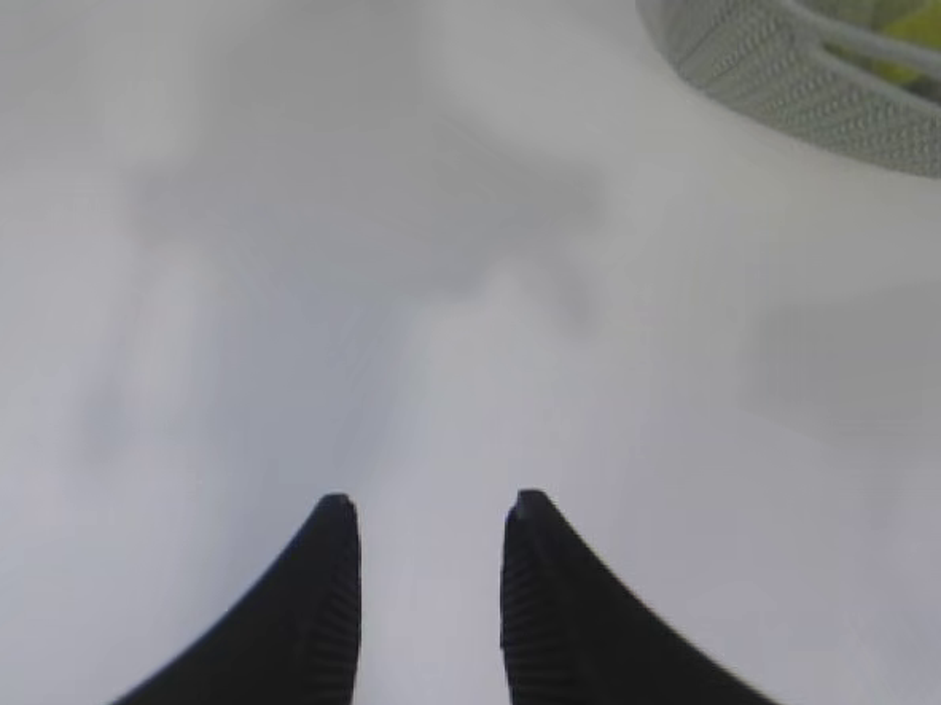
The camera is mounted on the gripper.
Is the target, the sage-green perforated basket at pixel (784, 70), left or right of where the fingers are?
Answer: Right
how far in front of the tool tip is the sage-green perforated basket at pixel (784, 70), along the approach
Answer: 5.4 inches
In the wrist-mounted camera's frame, is an up or a down shift needed to point at the sage-green perforated basket at pixel (784, 70)?
Answer: Up
